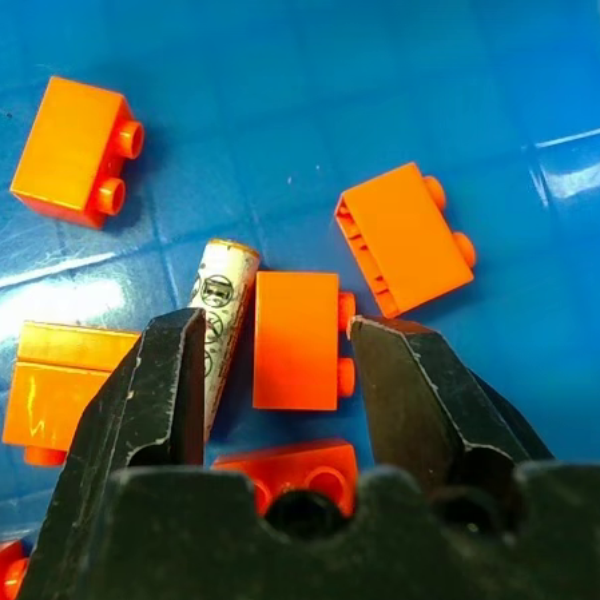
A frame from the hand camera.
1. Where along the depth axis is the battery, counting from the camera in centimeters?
11.6 centimetres
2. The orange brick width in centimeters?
1.8 centimetres
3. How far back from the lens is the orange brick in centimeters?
11.4 centimetres
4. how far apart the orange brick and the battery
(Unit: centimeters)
1.8 centimetres
